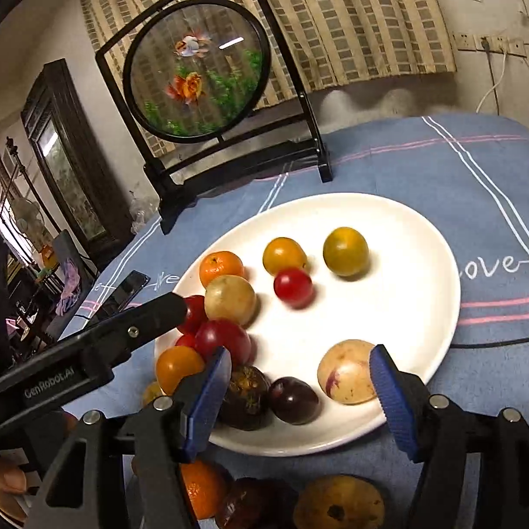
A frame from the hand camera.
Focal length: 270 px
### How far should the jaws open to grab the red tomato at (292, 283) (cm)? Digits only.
3.3

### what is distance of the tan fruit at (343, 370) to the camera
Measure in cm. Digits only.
13.4

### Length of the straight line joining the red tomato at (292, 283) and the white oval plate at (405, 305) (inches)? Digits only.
3.4

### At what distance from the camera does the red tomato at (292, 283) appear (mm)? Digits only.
201

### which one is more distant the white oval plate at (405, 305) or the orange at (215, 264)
orange

